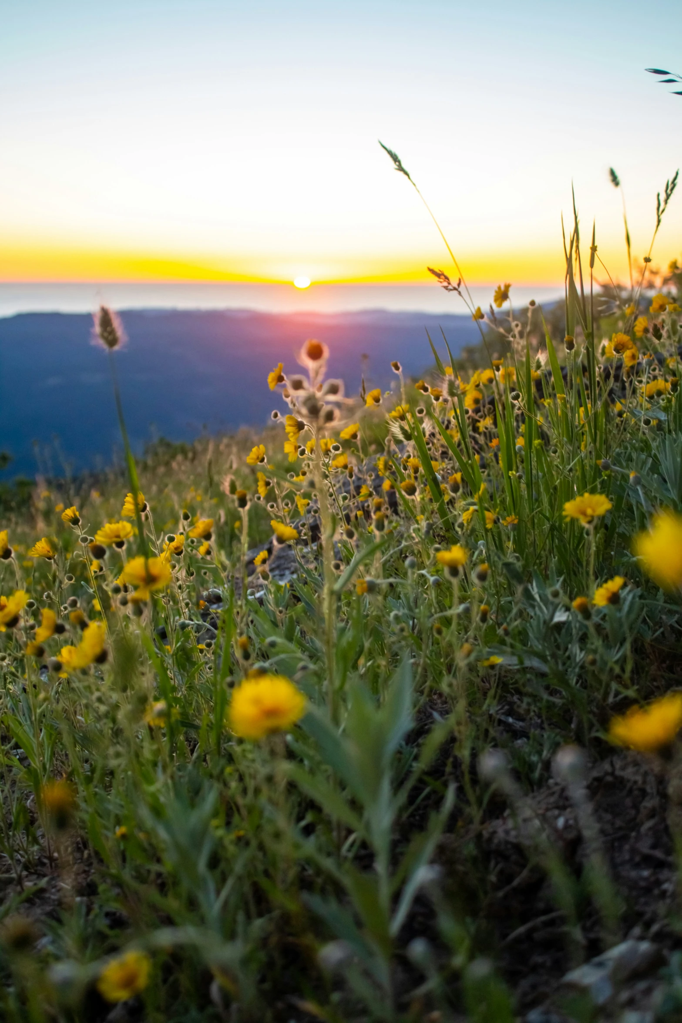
(1) Need depth of the spot at 551,816 from the camera. Measure in centimeters. Leave out the unit.
Solution: 57.0
(2) In the actual world, the spot at 461,760 is how far from the small rock @ 612,970? Measure in centimeters. Leave out the unit.
Solution: 20.7
(3) the green leaf @ 324,796 or the spot at 461,760 nearer to camera
Solution: green leaf @ 324,796
(4) Which sits closer to the camera, the spot at 322,408 or the yellow flower @ 265,706, in this frame?
Solution: yellow flower @ 265,706
(5) More than 20 cm between the camera and the small rock @ 612,970?
Solution: yes
(6) Estimate the distance from the camera to the spot at 542,742. Measure in centimeters. Leave out the unit.
Solution: 64.2
(7) Any idea how far the yellow flower @ 265,706 is from the green leaf @ 324,796? Measure in centimeters. Leave out the unit.
Solution: 5.9
